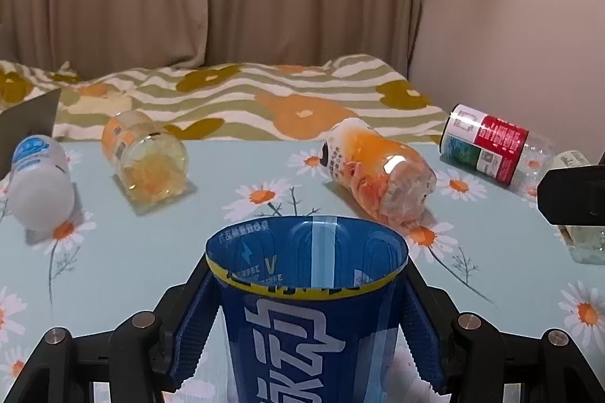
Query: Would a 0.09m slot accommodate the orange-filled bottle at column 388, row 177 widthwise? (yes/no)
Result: Yes
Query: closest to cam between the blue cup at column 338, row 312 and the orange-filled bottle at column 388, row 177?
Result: The blue cup, it seems.
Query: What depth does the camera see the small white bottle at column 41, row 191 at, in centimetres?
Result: It's 18.5cm away.
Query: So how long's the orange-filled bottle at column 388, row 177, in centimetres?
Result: Somewhere around 9.3cm.
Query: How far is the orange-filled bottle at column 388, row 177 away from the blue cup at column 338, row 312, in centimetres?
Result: ~15.4cm
